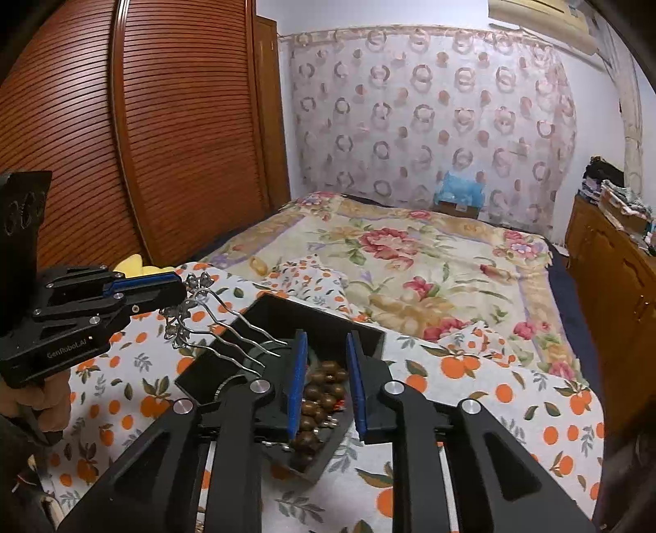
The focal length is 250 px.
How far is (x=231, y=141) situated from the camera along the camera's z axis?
992 millimetres

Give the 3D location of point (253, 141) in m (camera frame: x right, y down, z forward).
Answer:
(-0.371, -0.685, 1.111)

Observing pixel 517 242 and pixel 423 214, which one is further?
pixel 423 214

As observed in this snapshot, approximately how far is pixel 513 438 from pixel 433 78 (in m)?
2.030

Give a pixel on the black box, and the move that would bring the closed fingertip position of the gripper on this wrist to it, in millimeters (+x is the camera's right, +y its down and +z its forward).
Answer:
[328, 324], offset (0, 6, 92)

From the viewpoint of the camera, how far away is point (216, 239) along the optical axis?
3.371 feet

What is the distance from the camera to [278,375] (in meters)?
0.090

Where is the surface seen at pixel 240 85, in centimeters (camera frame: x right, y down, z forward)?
(-41.4, -91.2, 89.5)

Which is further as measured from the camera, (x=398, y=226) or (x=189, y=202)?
(x=398, y=226)

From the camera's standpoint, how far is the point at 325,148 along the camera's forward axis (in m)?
1.972

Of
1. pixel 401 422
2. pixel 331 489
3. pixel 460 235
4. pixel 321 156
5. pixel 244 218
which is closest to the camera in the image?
pixel 401 422

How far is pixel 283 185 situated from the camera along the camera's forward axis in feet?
6.987

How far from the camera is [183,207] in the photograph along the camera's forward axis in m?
0.871

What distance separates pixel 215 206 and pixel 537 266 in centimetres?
145.0

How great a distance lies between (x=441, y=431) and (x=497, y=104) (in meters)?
2.019

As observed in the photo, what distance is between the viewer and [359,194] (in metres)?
2.075

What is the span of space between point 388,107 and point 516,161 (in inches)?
40.76

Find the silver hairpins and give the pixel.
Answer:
[217,318]

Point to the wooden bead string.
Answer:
(318, 404)

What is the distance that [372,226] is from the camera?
3.837ft
